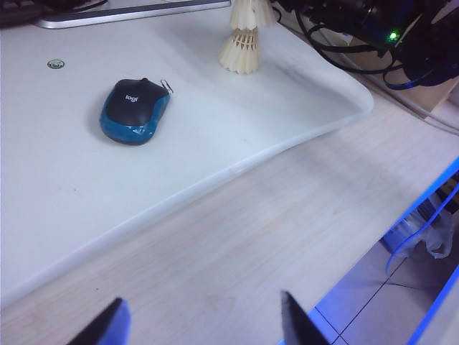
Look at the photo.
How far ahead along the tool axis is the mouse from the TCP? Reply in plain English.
Still 24.6 centimetres.
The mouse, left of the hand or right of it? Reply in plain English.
Looks like left.
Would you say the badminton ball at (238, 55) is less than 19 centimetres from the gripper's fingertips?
no
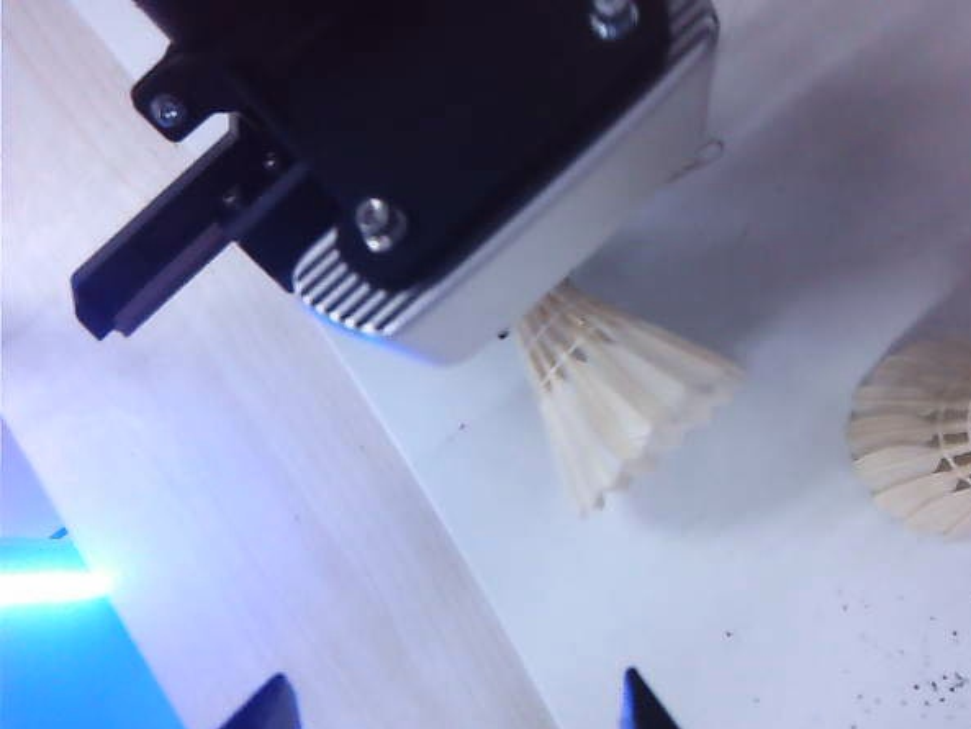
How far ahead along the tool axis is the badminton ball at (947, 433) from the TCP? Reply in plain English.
Still 10.7 centimetres.
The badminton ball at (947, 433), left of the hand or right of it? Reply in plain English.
Looks like right.
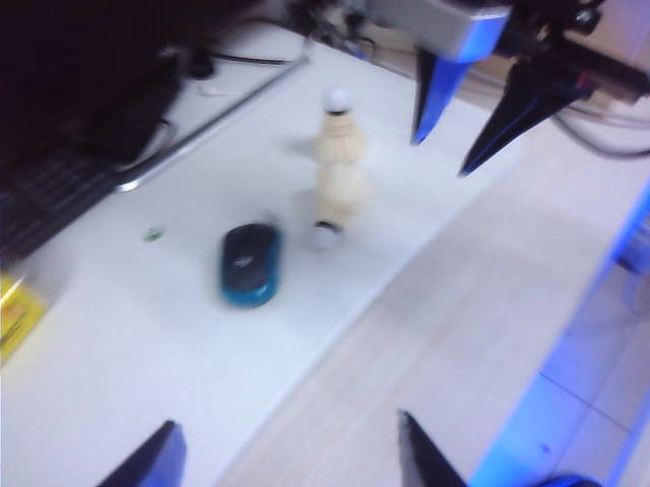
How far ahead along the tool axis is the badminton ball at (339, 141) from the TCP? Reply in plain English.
Still 44.1 centimetres.
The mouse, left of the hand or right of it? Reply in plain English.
Looks like left.
